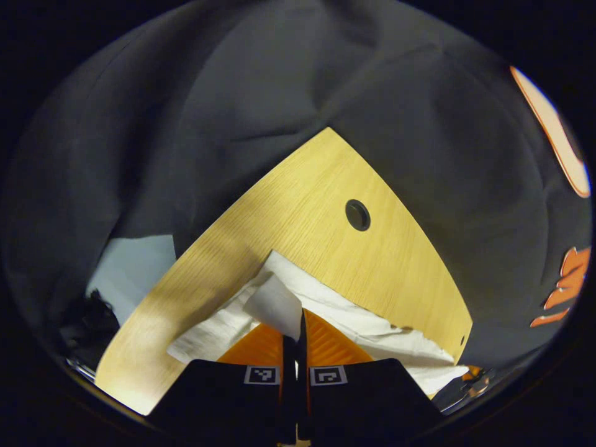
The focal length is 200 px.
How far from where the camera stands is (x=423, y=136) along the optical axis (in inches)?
9.95

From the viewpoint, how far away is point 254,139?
0.26 m

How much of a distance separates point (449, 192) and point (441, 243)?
165 millimetres

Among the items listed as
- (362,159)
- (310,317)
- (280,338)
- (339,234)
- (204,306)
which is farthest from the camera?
(362,159)

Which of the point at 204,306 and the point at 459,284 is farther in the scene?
the point at 459,284

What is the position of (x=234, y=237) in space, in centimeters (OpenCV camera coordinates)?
(-6.4, 1.6, 19.2)

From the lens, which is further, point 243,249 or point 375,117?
point 375,117

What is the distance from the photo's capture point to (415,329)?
0.908 ft

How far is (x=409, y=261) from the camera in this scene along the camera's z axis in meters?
0.32

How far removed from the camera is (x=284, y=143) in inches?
11.54

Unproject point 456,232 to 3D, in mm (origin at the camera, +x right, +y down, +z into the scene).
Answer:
(348, 20, 336)

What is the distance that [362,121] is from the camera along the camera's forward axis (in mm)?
300

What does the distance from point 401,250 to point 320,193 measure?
191 mm

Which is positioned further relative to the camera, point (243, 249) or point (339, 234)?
point (339, 234)

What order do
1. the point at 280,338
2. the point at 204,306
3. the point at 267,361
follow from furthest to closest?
the point at 204,306, the point at 280,338, the point at 267,361

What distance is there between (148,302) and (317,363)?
0.15 m

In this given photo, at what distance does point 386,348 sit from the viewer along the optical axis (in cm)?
22.0

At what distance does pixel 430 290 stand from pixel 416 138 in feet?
1.12

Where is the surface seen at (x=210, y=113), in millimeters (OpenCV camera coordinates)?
(-118, -169, 212)

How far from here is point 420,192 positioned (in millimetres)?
338

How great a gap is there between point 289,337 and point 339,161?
304mm

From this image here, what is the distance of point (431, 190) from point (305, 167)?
0.25m

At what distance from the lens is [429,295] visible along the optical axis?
1.072 feet
